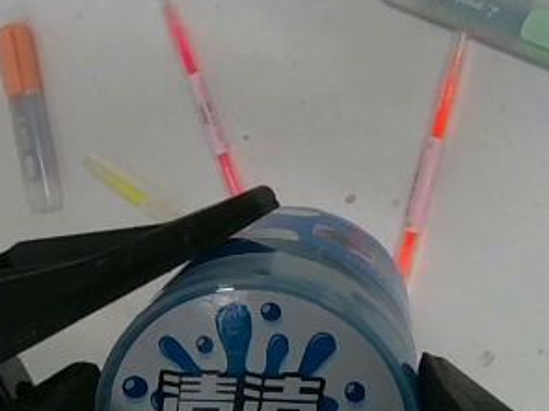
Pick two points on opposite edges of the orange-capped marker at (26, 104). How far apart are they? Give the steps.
True size ≈ 11.7 cm
Edges: (10, 25), (48, 211)
Size in the image = √((48 − 10)² + (211 − 25)²) = 190 px
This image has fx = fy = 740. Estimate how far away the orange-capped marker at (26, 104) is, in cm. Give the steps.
Distance from the camera = focal length × true size ÷ size in the image = 740 × 11.7 ÷ 190 = 45.6 cm
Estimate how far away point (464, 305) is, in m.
0.375
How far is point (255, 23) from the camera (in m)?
0.402
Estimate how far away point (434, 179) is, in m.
0.371
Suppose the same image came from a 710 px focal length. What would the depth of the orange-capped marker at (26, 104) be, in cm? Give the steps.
Distance from the camera = focal length × true size ÷ size in the image = 710 × 11.7 ÷ 190 = 43.7 cm
